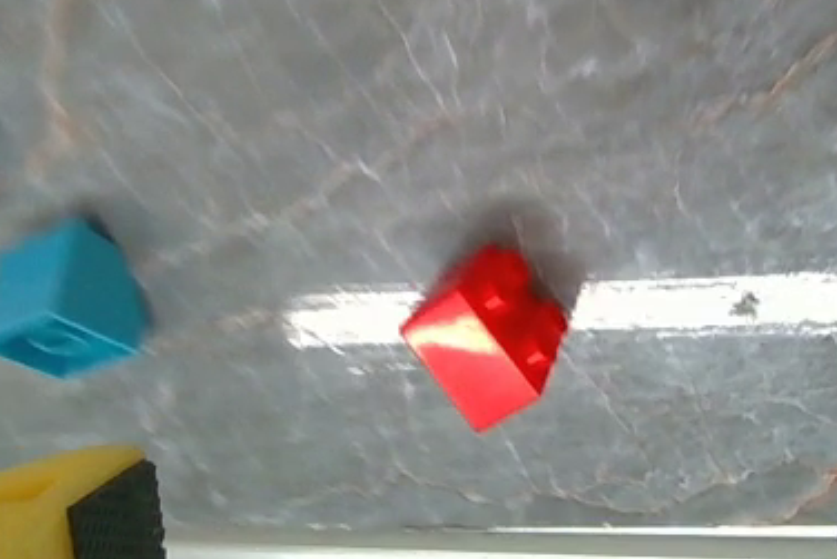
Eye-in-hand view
Which way do you shift the gripper sideways to narrow the gap between it and the small teal lego at (65, 310)?
(A) right (B) left
Answer: B
In the camera view, which way is the small teal lego at (65, 310) from the red lego at (484, 332): left or right?
(A) right (B) left
Answer: B
